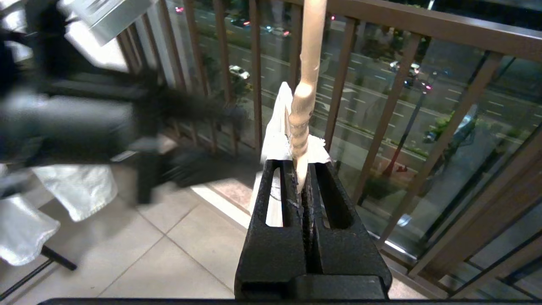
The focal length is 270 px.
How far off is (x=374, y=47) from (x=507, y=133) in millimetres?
301

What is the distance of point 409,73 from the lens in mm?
556

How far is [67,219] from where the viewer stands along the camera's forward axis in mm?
1481

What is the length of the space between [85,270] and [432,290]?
146.4 centimetres

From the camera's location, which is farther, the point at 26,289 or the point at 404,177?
the point at 26,289

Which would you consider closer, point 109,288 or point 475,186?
point 475,186

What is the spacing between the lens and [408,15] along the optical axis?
1.522ft

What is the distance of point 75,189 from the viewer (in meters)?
0.956

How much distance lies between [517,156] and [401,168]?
0.773 ft

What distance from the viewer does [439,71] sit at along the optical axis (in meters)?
0.521

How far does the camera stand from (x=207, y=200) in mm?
1401

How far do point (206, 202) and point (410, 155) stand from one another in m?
1.040

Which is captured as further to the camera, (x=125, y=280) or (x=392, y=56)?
(x=125, y=280)

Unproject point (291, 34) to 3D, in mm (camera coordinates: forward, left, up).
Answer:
(678, -49, 297)

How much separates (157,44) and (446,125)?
40.38 inches

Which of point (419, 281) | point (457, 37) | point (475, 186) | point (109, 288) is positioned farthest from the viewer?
point (109, 288)

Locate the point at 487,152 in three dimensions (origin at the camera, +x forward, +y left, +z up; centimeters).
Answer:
(55.4, -43.9, 0.4)

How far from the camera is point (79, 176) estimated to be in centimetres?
93.4

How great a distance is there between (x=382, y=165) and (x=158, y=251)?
111.8 cm

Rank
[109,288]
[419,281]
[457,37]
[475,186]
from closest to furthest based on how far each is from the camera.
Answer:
[457,37] → [475,186] → [419,281] → [109,288]

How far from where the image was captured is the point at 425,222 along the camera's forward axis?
76.8 cm

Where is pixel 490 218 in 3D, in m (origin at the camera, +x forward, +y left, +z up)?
(0.610, -0.492, -0.143)

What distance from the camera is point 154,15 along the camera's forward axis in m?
0.966
